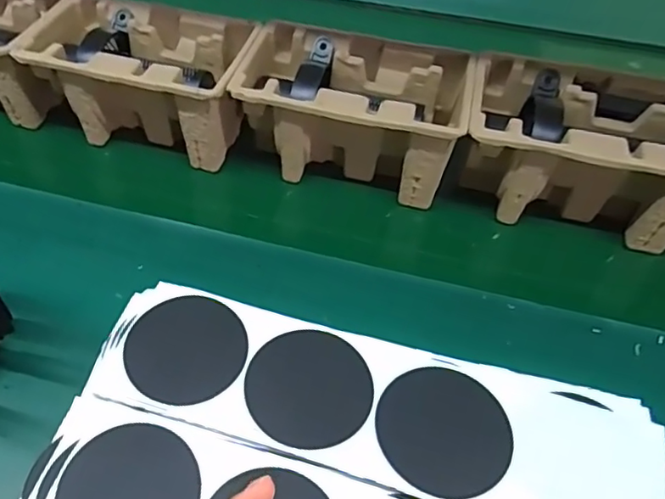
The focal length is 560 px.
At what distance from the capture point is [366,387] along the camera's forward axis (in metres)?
0.420

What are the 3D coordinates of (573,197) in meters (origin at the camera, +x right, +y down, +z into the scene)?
(0.237, -0.051, 0.582)

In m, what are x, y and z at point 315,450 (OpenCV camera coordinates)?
(-0.013, 0.141, 0.389)

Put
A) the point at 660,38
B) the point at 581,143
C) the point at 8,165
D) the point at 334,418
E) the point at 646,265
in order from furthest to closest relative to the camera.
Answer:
the point at 660,38 → the point at 8,165 → the point at 646,265 → the point at 581,143 → the point at 334,418

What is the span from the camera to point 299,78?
55.4cm

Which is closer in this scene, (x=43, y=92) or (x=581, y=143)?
(x=581, y=143)

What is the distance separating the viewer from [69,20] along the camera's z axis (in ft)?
1.994

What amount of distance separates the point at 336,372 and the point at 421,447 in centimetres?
8.1

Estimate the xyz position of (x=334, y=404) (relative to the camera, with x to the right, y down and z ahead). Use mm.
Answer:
(1, 115, 412)

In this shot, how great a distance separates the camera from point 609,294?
0.585 meters

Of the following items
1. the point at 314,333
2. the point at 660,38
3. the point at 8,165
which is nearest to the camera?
the point at 314,333

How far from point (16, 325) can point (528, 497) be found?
417 millimetres

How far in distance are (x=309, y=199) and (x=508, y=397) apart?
0.964ft

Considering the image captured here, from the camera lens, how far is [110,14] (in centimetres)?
62.1

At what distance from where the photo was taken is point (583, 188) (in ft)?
1.860

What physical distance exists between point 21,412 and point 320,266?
289 mm

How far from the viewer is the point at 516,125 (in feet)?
1.731

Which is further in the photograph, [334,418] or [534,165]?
[534,165]

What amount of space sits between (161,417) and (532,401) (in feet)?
0.897

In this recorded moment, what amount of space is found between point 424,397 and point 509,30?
692 mm

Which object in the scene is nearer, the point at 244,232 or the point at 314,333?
the point at 314,333

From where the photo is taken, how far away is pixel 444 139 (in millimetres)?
521

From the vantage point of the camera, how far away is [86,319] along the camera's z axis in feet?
1.508
